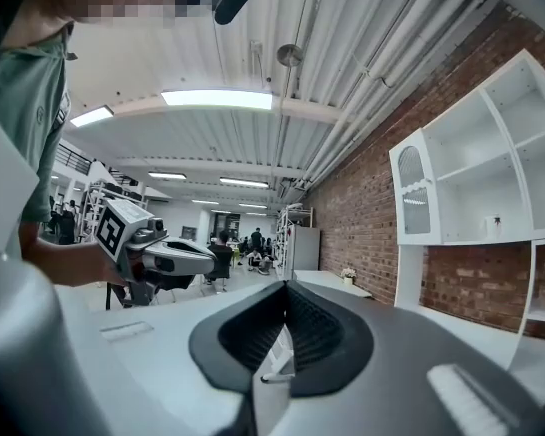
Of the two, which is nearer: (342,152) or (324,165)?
(342,152)

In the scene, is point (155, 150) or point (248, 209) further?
point (248, 209)

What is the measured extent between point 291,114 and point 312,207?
7.521 ft

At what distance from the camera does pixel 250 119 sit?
1955mm

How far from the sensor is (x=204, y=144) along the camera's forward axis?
268.0 cm

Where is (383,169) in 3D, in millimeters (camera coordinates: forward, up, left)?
(1238, 485, -1115)

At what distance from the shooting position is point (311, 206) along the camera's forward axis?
11.925 feet

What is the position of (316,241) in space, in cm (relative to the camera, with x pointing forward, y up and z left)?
(277.7, -45.5, -83.1)

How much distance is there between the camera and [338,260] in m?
2.076

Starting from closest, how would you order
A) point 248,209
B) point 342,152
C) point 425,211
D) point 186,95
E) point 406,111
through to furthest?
point 425,211 < point 406,111 < point 186,95 < point 342,152 < point 248,209

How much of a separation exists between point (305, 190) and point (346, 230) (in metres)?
1.888

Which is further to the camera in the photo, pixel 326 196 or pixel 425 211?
pixel 326 196

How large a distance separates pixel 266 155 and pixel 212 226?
341.9 cm

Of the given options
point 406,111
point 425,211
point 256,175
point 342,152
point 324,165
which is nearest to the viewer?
point 425,211

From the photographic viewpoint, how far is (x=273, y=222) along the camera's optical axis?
5362 millimetres

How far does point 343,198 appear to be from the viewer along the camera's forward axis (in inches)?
81.70

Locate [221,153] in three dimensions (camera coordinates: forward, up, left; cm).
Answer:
(300.3, 135.5, 110.7)

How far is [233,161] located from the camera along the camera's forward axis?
333.2 centimetres

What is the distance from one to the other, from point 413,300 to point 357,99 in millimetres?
1660

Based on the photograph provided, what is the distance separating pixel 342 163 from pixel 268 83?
61.88 inches

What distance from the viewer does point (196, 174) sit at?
155.79 inches

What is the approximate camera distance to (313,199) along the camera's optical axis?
11.559 ft

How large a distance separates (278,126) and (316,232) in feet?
6.446
